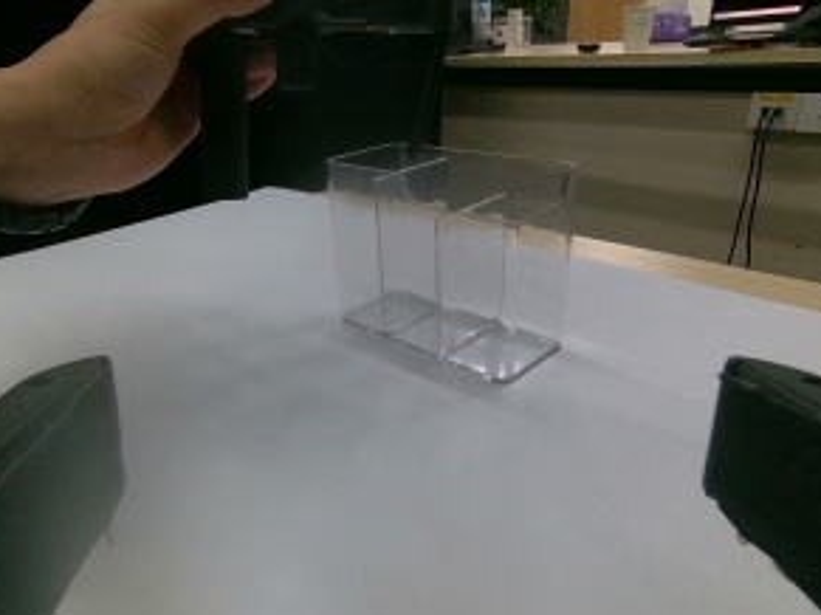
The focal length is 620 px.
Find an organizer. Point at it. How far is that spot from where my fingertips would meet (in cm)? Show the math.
Where the fingertips would meet: at (403, 373), depth: about 11.2 cm
Organizer: at (455, 260), depth: about 29.9 cm
Forward = object depth - fingertip depth = 29.9 - 11.2 = 18.7 cm
Right of the fingertips: about 4.0 cm
Down from the fingertips: about -4.4 cm
Total distance = sqrt(forward^2 + right^2 + down^2) = sqrt(18.7^2 + 4.0^2 + (-4.4)^2) = 19.6 cm
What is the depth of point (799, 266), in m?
1.355
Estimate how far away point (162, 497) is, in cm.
25.4
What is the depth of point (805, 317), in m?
0.348
